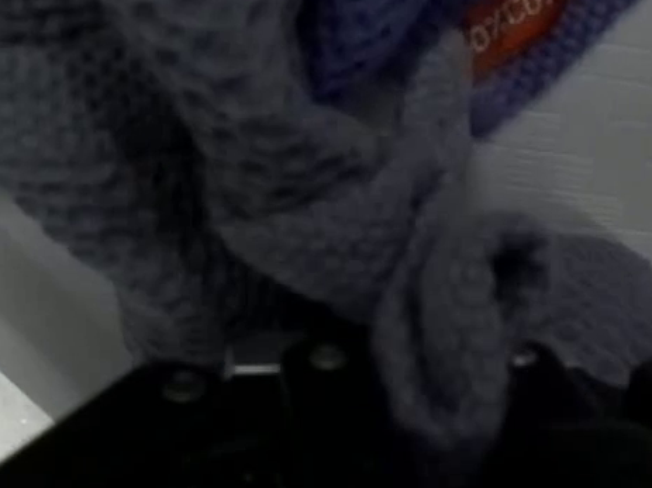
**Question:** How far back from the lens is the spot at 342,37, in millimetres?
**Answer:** Approximately 160 mm.

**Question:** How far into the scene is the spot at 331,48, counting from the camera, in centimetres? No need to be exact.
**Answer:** Roughly 16 cm.

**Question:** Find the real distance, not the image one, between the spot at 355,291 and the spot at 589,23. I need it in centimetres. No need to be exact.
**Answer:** approx 9 cm

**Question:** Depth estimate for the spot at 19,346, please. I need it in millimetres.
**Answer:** Approximately 232 mm.

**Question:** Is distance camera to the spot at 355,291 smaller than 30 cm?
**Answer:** yes

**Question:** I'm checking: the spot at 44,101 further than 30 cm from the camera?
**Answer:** no

